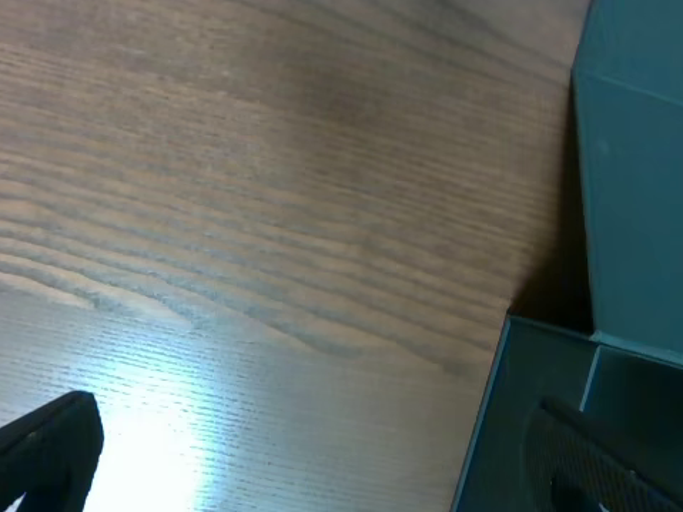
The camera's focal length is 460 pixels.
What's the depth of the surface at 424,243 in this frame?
Roughly 299mm
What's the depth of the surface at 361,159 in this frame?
Roughly 291mm
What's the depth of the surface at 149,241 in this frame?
Roughly 271mm
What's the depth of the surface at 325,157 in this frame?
Roughly 287mm
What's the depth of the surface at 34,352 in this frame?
Roughly 263mm
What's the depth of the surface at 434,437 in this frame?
Roughly 305mm
